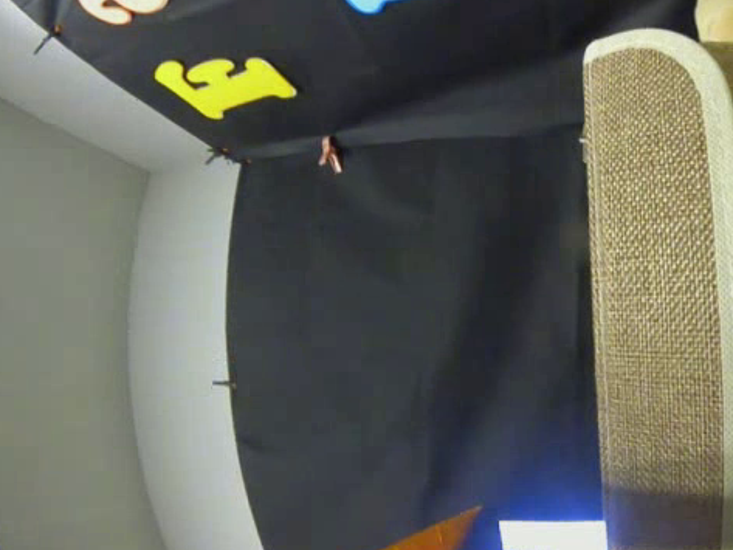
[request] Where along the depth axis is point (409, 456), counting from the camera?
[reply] 119 cm
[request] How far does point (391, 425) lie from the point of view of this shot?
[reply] 122 cm
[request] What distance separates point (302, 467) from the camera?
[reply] 133 cm
